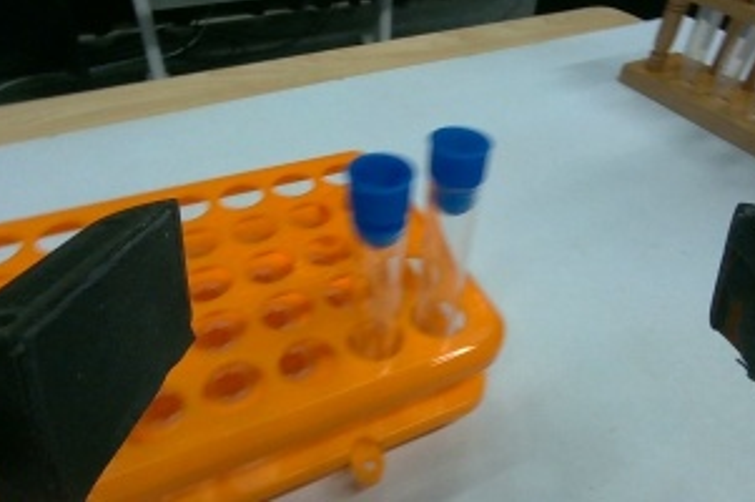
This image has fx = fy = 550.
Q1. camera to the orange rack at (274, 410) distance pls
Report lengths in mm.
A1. about 154 millimeters

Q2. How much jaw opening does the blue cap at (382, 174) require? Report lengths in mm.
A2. about 13 millimeters

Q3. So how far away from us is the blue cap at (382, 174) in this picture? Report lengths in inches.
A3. about 5.2 inches

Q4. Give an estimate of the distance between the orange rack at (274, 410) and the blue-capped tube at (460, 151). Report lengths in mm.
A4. about 89 millimeters

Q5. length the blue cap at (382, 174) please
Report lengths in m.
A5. about 0.022 meters

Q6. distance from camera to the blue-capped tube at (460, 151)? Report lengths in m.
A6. about 0.138 meters

